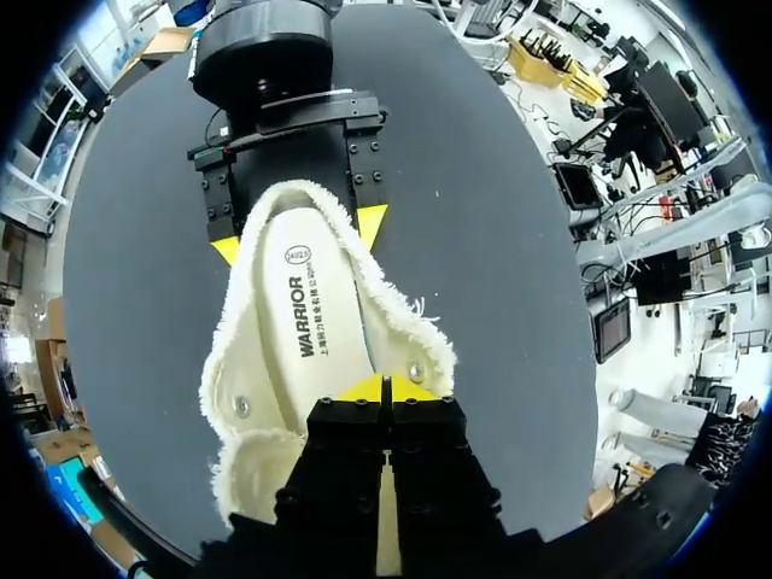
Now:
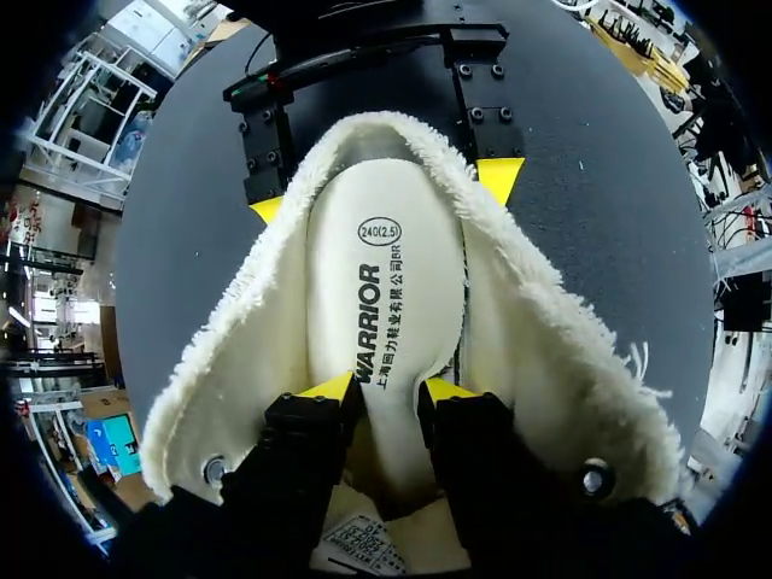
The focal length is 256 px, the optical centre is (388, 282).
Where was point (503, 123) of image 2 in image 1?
[375, 182]
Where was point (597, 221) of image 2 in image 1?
[450, 235]
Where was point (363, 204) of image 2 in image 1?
[287, 238]
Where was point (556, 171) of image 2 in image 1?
[418, 203]
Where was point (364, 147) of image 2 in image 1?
[287, 201]
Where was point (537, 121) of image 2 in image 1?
[409, 166]
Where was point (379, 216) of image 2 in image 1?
[297, 245]
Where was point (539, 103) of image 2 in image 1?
[414, 150]
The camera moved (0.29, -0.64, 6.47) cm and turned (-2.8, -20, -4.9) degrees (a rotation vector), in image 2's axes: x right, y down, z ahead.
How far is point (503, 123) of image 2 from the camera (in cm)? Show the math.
In image 1: (375, 182)
Lens distortion: too large to triangulate
Depth ≈ 7.7 cm
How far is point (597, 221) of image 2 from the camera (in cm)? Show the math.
In image 1: (450, 235)
Lens distortion: too large to triangulate
Depth ≈ 10.0 cm
